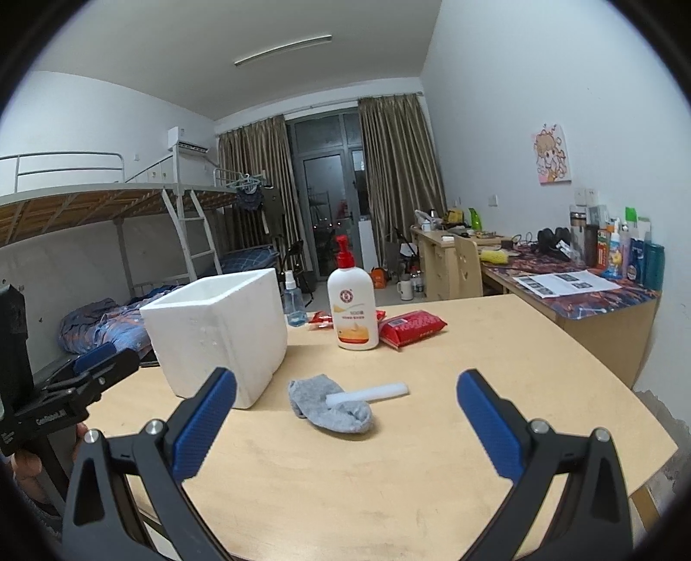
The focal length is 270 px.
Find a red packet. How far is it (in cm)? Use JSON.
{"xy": [411, 328], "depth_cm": 45.1}
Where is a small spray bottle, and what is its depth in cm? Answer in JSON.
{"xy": [293, 302], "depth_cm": 60.2}
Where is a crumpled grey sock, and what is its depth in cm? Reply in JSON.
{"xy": [330, 403], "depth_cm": 31.2}
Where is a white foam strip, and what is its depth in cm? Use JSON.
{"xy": [367, 393], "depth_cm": 32.3}
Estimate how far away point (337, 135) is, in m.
3.516
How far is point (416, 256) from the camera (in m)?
3.038
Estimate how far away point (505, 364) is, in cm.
34.1
